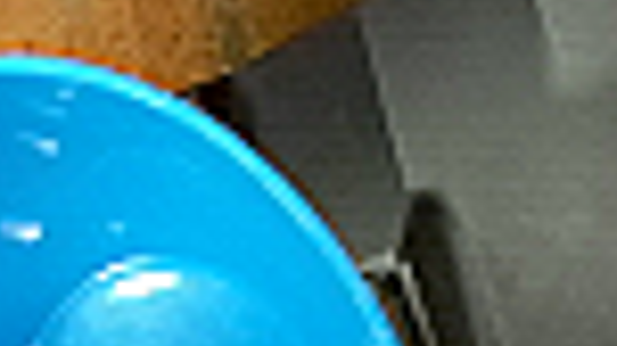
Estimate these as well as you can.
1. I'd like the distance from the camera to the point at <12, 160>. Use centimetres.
Around 16.2 cm
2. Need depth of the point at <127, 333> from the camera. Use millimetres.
Around 187 mm
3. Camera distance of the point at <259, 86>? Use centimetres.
Around 71.8 cm
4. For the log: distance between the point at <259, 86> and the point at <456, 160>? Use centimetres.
Around 24.3 cm
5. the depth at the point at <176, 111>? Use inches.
Around 5.4 in
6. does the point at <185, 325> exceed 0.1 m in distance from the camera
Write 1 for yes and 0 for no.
1
